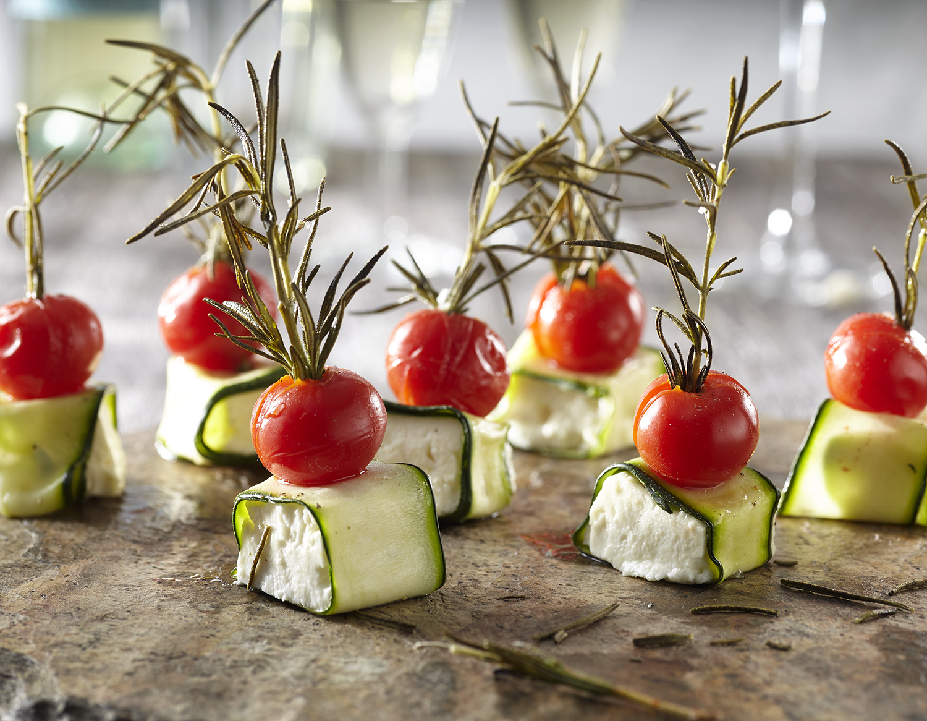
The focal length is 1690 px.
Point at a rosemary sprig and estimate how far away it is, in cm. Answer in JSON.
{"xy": [708, 208], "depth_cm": 32.6}
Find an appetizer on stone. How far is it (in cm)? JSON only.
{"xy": [313, 420], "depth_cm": 32.5}
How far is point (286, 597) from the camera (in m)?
0.325
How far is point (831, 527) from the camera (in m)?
0.368
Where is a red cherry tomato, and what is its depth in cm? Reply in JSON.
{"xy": [318, 427], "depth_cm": 32.4}
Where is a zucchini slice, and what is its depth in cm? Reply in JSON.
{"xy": [342, 540], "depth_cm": 32.3}
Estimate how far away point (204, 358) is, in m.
0.405
